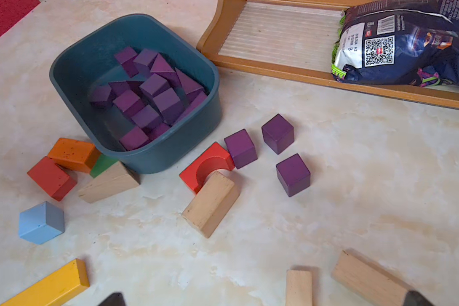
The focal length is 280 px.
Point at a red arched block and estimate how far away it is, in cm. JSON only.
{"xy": [215, 159], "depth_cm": 33.6}
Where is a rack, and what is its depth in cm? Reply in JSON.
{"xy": [260, 21], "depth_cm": 50.7}
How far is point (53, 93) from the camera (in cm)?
46.7
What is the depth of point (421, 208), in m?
0.30
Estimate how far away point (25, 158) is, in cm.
40.2
